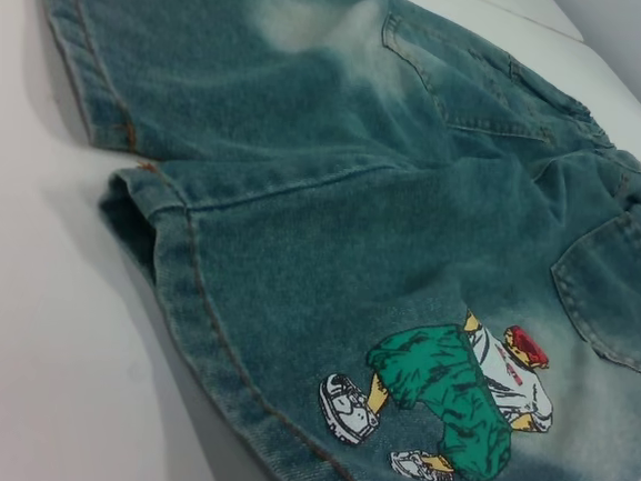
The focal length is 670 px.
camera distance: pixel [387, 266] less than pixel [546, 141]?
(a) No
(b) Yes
b
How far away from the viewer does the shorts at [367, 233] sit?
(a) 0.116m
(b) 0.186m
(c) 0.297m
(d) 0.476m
c
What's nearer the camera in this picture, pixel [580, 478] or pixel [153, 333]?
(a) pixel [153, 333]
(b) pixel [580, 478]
a
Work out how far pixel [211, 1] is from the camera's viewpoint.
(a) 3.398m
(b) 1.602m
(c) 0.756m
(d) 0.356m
d
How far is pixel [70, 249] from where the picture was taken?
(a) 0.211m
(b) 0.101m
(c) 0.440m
a
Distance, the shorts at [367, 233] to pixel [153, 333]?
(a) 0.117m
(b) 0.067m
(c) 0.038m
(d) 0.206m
a
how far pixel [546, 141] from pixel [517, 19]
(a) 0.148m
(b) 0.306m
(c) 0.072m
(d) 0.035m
b
